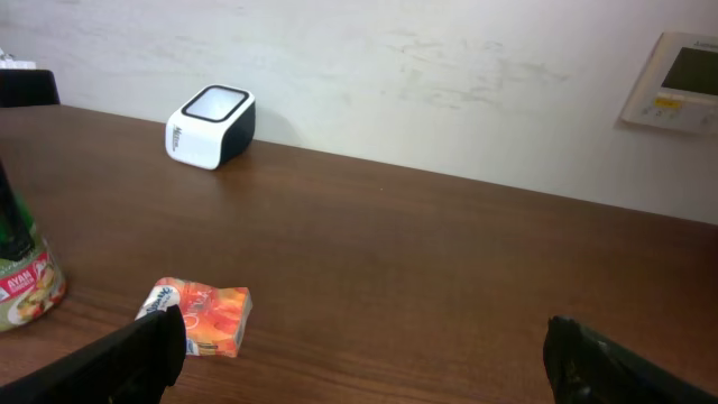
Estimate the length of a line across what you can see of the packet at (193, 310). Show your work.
Actual size ~ 5.4 cm
Endpoints: (187, 354), (197, 283)
Size in pixels = sqrt((197 - 187)**2 + (354 - 283)**2) = 72 px
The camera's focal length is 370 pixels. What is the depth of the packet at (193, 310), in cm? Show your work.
Depth = focal length * actual size / size in pixels = 370 * 5.4 / 72 = 27.8 cm
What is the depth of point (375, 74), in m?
0.566
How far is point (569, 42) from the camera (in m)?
0.510
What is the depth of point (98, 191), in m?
0.437
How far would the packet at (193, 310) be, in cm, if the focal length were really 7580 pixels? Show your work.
Depth = focal length * actual size / size in pixels = 7580 * 5.4 / 72 = 568.5 cm
